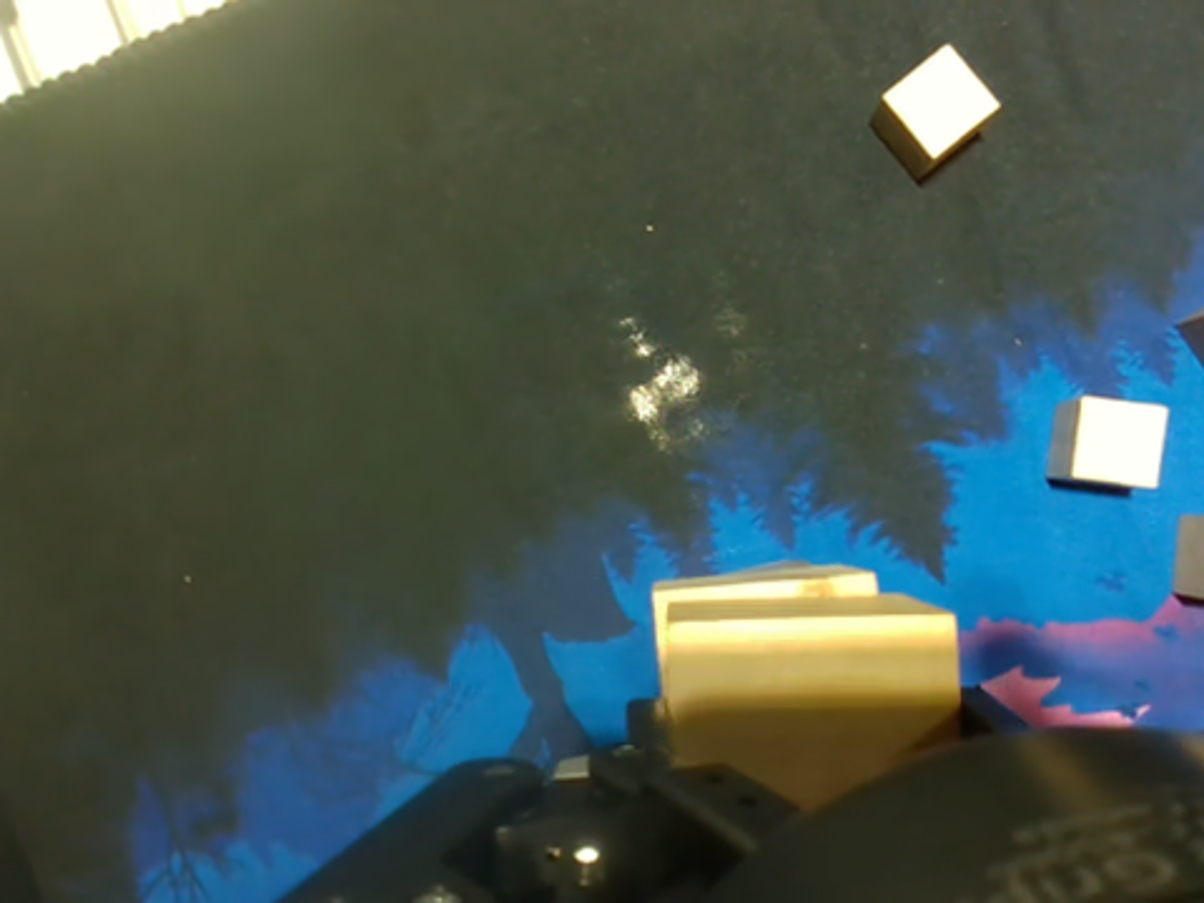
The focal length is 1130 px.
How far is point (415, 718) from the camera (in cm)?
44.0
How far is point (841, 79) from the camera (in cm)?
44.2
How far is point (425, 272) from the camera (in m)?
0.446
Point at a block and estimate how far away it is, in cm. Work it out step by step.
Pixel: (936, 109)
Edge pixels: (906, 78), (959, 144)
Size in pixels = √((959 - 906)² + (144 - 78)²) = 85 px
True size ≈ 3.1 cm
Depth = focal length · true size / size in pixels = 1130 · 3.1 / 85 = 41.2 cm
